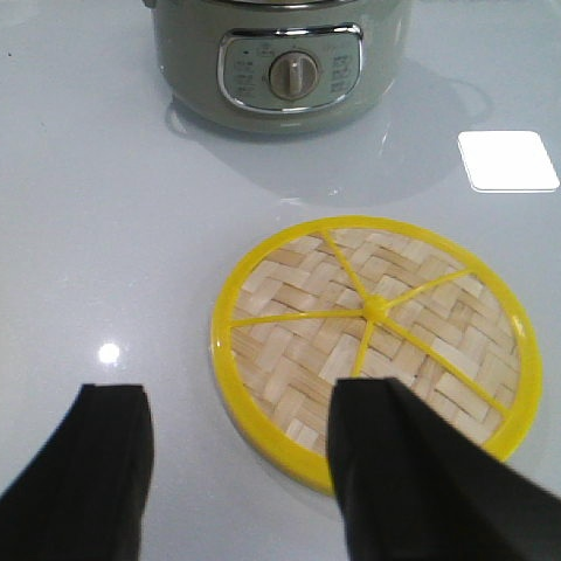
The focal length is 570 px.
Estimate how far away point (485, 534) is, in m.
0.07
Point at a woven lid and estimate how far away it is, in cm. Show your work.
Position in the image: (344, 297)
Edge pixels: (217, 375), (526, 317)
Apparent size = √((526 - 217)² + (375 - 317)²) = 314 px
Real size ≈ 22.1 cm
Depth = focal length · real size / apparent size = 570 · 22.1 / 314 = 40.1 cm
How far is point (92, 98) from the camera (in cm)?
61.9
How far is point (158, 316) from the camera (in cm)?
44.3
